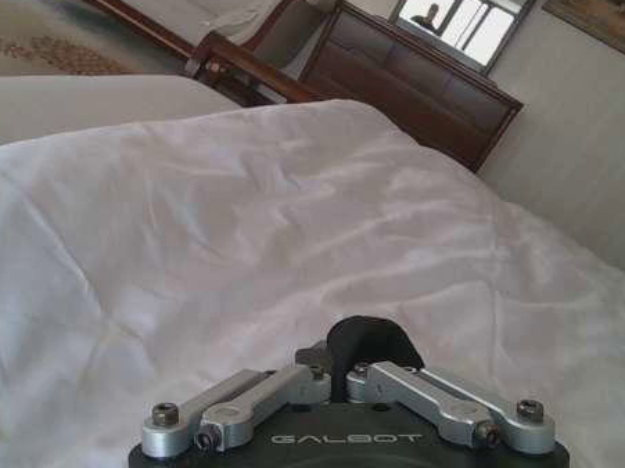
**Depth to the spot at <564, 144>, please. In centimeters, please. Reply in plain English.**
I'd say 325.3 cm.

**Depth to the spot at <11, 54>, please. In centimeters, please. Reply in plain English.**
I'd say 225.2 cm.

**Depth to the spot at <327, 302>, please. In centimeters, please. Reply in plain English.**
I'd say 48.5 cm.

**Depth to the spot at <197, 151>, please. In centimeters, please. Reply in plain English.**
I'd say 58.0 cm.

